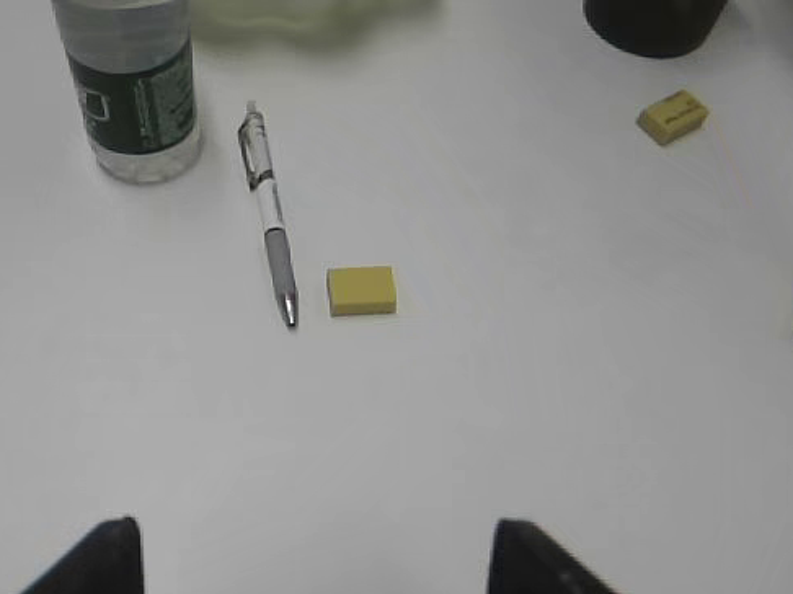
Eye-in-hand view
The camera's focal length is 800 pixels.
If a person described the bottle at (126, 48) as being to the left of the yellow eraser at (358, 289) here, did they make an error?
no
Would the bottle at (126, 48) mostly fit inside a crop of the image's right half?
no
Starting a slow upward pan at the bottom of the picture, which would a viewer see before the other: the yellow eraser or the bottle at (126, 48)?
the yellow eraser
